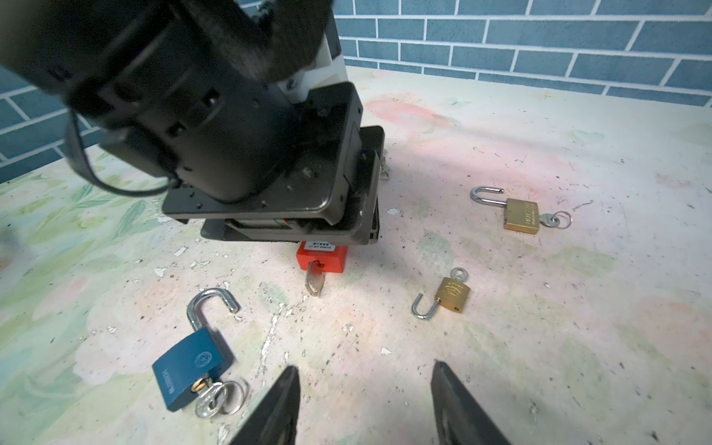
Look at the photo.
Q: Determine whether the surface at column 591, row 402 or the surface at column 113, row 301 is closer to the camera.
A: The surface at column 591, row 402.
Q: Compute the depth of the key located at column 314, row 283 in camera coordinates.
A: 21.2 centimetres.
Q: how far away is the surface at column 562, row 38 from the camera in this shot
A: 42.2 centimetres.
Q: What is the depth value of the surface at column 446, row 223?
A: 25.1 centimetres.
